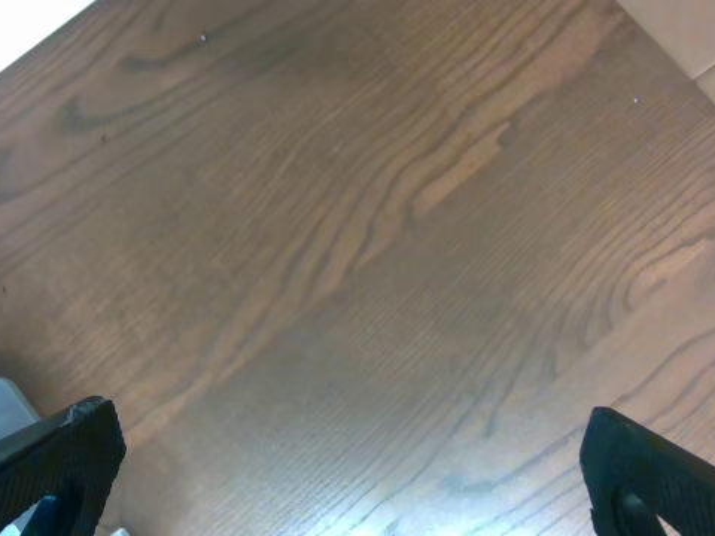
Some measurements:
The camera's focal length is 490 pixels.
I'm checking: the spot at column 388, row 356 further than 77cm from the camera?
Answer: nope
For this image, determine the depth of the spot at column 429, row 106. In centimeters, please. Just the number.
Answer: 43.4
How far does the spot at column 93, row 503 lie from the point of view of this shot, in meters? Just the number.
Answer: 0.088
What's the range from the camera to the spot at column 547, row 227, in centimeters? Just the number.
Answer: 42.4
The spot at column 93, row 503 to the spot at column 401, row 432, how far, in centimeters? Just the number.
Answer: 34.2
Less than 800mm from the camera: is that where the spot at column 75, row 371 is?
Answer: yep
